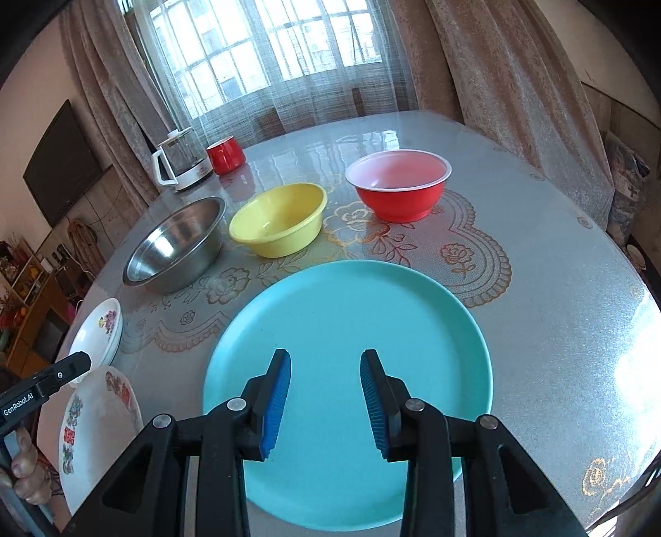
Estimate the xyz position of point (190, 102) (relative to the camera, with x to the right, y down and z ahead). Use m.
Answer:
(-0.621, -0.860, 0.808)

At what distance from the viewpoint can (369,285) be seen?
0.212 m

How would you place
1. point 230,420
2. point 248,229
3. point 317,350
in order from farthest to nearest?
point 248,229 > point 317,350 > point 230,420

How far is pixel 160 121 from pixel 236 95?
36.5 centimetres

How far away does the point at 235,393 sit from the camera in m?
0.177

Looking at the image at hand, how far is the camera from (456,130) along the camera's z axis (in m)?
0.450

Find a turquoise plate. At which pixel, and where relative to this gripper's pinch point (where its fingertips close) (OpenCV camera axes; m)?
[351,322], offset (0.019, -0.011, 0.065)

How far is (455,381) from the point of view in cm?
14.1

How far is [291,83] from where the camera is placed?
0.775m

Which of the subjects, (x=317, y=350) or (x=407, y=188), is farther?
(x=407, y=188)

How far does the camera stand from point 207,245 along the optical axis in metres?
0.271

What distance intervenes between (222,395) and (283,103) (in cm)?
109.4

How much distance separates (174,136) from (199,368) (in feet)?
2.141

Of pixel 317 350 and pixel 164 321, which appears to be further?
pixel 164 321

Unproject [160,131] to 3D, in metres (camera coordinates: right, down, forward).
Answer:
(-0.726, -0.691, 0.781)

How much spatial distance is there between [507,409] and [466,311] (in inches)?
3.00

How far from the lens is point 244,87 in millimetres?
820

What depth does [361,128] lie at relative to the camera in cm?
56.6
